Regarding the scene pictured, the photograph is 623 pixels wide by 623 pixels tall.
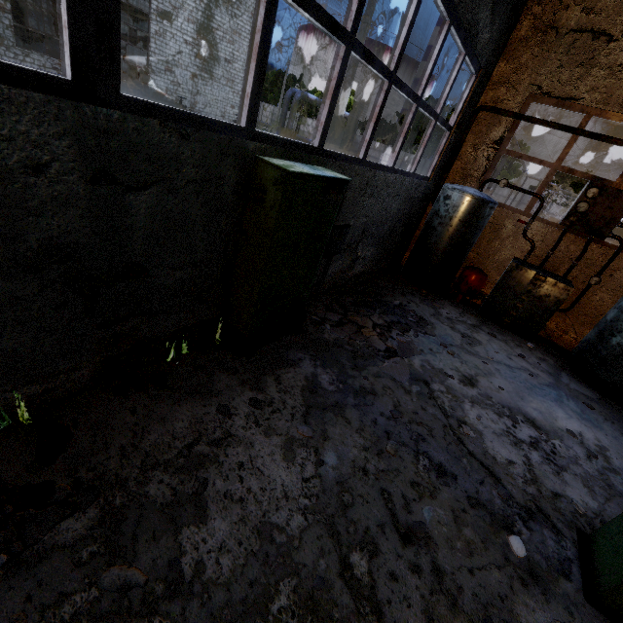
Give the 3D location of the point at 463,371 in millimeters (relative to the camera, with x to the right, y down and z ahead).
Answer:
(2831, 1113, 5789)

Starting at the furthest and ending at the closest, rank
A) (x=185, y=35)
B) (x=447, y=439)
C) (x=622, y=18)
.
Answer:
(x=185, y=35) > (x=622, y=18) > (x=447, y=439)

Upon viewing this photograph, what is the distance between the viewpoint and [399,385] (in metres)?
4.84

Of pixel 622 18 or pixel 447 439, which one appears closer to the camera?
pixel 447 439

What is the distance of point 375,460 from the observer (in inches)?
140

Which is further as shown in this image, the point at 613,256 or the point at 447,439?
the point at 613,256

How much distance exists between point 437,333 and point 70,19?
22.5 ft

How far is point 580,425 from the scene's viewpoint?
5430 millimetres

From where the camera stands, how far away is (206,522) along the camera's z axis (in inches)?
100

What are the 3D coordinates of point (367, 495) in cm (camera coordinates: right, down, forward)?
(57, 187, 316)

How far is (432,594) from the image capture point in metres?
2.61

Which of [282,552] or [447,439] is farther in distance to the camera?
[447,439]

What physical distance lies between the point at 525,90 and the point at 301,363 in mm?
8603

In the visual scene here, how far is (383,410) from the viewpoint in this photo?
14.0 ft

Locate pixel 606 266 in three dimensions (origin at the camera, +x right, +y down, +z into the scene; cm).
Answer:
(695, -106, 732)

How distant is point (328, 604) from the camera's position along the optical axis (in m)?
2.35

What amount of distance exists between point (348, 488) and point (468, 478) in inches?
63.8

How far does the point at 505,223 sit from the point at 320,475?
8391 millimetres

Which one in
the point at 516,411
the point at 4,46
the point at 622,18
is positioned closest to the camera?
the point at 516,411

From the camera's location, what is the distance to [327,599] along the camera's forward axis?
2.37 meters

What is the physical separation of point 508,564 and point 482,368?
144 inches

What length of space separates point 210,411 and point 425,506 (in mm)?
2500

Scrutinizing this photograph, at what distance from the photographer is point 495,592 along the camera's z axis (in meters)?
2.77
